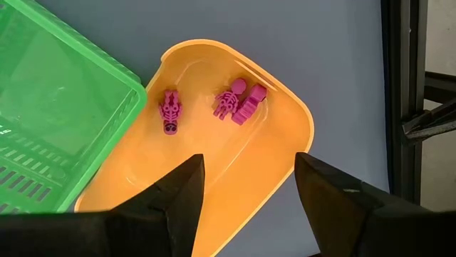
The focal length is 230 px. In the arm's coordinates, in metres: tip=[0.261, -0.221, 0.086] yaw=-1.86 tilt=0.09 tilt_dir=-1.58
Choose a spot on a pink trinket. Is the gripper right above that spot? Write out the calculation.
Pink trinket: pixel (229, 99)
Spot straight below the gripper: (231, 118)
Offset right in the picture ~ -0.003 m
Offset up in the picture ~ 0.016 m
Picture right, in the arm's axes = (cos(yaw), sin(yaw)) = (cos(-1.86), sin(-1.86)) = (-0.285, -0.958)
Picture up, in the arm's axes = (-sin(yaw), cos(yaw)) = (0.958, -0.285)
Move = offset right * picture right + offset up * picture up = -0.003 * (-0.285, -0.958) + 0.016 * (0.958, -0.285) = (0.016, -0.002) m
Target = tip + move = (0.261, -0.221) + (0.016, -0.002) = (0.277, -0.223) m
Distance to move = sqrt(0.016**2 + (-0.002)**2) = 0.016 m
Lined up (within 0.02 m)? 0.016 < 0.02, so yes
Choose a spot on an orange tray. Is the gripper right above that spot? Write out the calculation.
Orange tray: pixel (249, 150)
Spot straight below the gripper: (231, 118)
Offset right in the picture ~ 0.016 m
Offset up in the picture ~ -0.030 m
Picture right, in the arm's axes = (cos(yaw), sin(yaw)) = (cos(-1.86), sin(-1.86)) = (-0.285, -0.958)
Picture up, in the arm's axes = (-sin(yaw), cos(yaw)) = (0.958, -0.285)
Move = offset right * picture right + offset up * picture up = 0.016 * (-0.285, -0.958) + (-0.030) * (0.958, -0.285) = (-0.033, -0.007) m
Target = tip + move = (0.261, -0.221) + (-0.033, -0.007) = (0.228, -0.228) m
Distance to move = sqrt((-0.033)**2 + (-0.007)**2) = 0.034 m
Lined up (within 0.02 m)? 0.034 >= 0.02, so no
